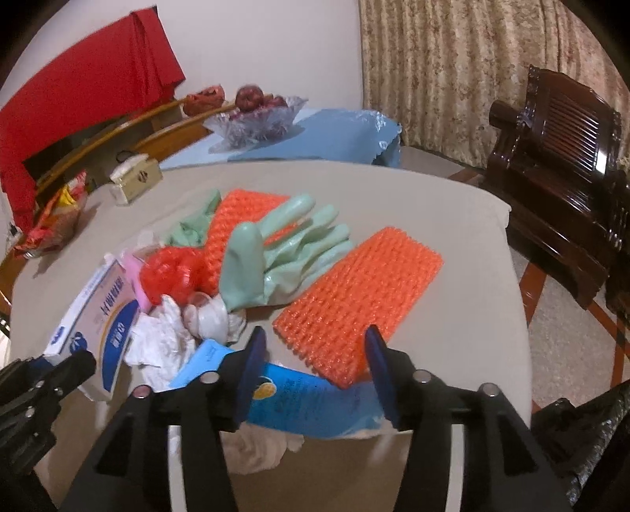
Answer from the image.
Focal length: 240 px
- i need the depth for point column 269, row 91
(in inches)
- 56.0 inches.
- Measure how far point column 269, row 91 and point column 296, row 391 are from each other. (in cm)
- 192.4 centimetres.
